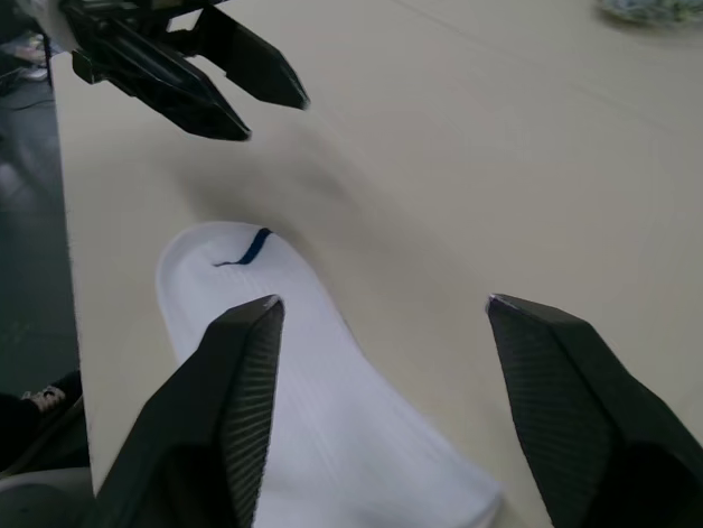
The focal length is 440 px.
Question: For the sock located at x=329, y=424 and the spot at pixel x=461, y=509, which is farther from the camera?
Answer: the sock located at x=329, y=424

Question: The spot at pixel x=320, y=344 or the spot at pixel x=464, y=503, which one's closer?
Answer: the spot at pixel x=464, y=503

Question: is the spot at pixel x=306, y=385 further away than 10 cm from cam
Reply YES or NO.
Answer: YES

